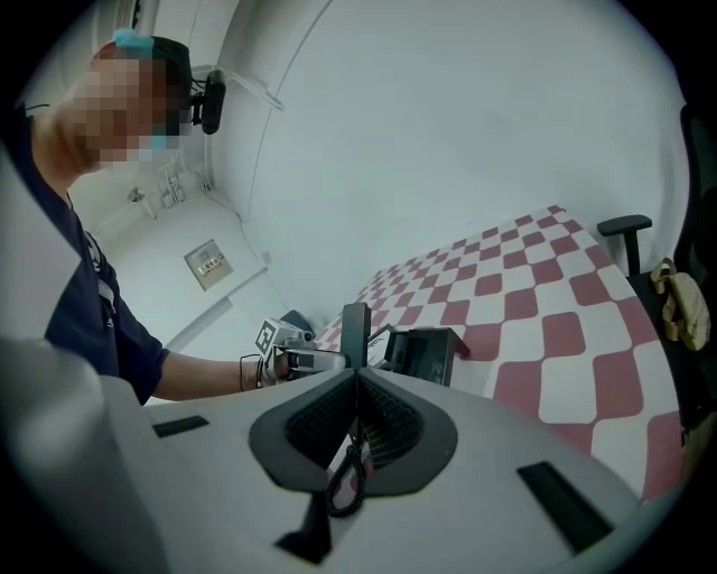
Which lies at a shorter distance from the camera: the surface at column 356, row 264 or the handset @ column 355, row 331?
The handset @ column 355, row 331.
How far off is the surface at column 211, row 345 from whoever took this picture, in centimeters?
168.4cm.
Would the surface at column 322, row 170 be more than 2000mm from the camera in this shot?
No.
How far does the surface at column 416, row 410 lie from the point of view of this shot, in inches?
2.4in.
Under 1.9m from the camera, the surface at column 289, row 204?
Yes.
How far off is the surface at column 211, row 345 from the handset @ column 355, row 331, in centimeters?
245.0cm.
